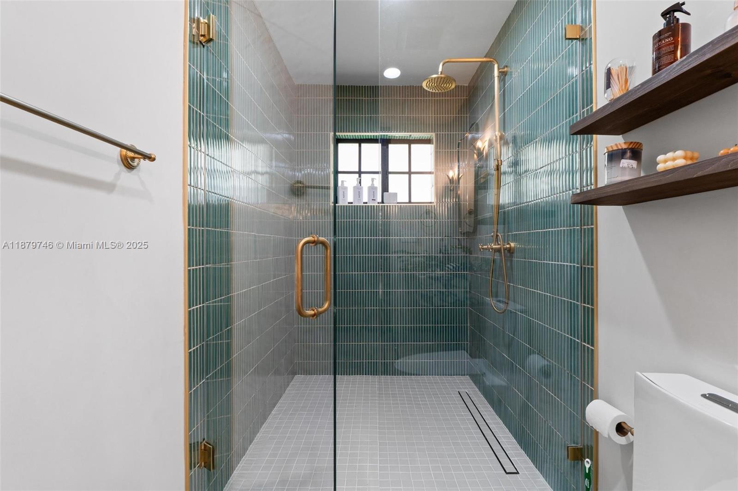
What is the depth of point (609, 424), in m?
0.891
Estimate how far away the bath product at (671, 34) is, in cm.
71.6
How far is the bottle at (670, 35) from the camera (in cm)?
71.6
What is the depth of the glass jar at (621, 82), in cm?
84.8
